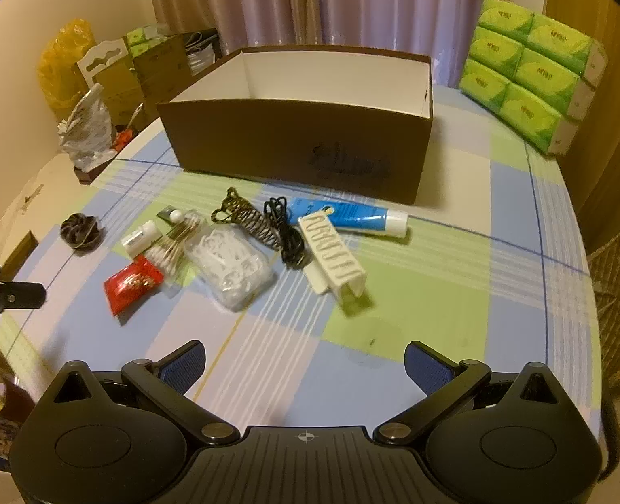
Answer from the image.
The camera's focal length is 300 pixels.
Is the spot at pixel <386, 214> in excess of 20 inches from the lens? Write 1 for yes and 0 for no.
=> 0
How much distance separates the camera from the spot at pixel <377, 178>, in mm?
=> 332
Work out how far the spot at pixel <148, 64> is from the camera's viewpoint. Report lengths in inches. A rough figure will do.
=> 38
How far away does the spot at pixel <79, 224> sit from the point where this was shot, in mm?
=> 328
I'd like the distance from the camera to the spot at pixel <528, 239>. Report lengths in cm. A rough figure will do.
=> 31
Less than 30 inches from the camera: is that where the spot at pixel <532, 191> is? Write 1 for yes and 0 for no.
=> 1
